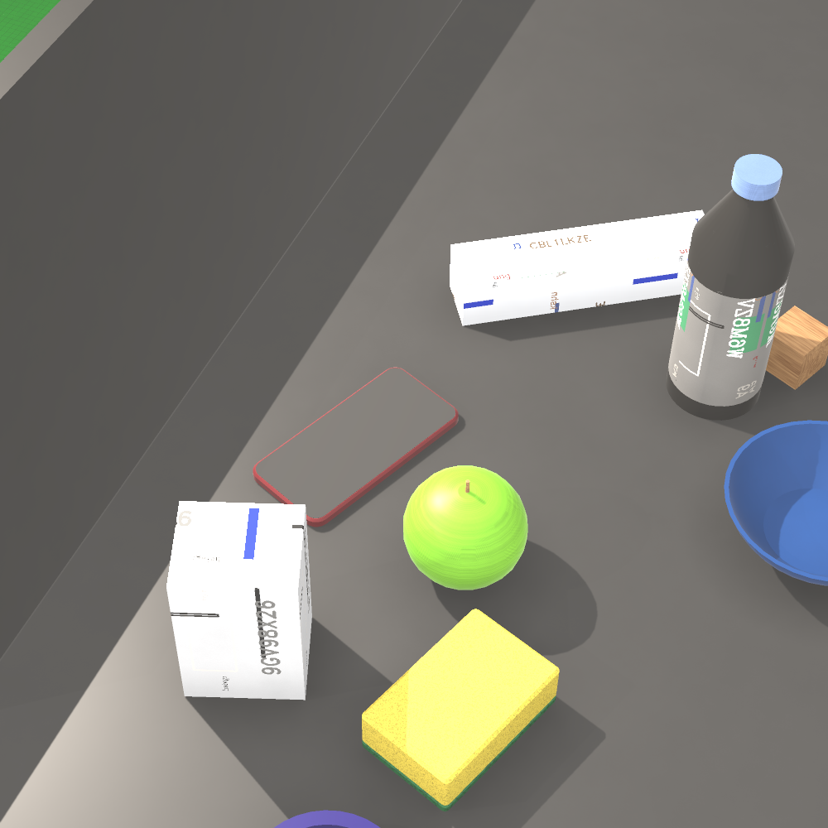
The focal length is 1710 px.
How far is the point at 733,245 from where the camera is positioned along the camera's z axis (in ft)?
3.590

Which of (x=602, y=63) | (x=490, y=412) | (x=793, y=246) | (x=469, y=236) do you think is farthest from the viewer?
(x=602, y=63)

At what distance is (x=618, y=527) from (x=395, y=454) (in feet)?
0.520

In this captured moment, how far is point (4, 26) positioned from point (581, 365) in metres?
1.829

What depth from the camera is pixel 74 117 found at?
1166mm

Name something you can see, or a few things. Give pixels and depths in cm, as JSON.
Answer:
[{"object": "bottle", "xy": [731, 296], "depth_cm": 111.4}]

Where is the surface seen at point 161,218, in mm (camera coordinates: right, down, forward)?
(-198, -154, 1343)

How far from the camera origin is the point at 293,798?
1005mm

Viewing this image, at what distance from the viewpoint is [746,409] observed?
1.205m

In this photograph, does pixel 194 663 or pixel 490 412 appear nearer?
pixel 194 663

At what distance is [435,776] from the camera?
978mm

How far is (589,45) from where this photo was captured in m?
1.489

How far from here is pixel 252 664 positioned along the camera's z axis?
1.021 meters

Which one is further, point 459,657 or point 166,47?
point 166,47

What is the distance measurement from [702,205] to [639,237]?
4.42 inches

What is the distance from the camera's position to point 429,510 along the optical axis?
1.064m

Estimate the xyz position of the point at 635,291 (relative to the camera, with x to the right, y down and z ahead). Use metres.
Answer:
(0.165, -0.091, 1.274)

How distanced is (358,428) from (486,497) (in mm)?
153
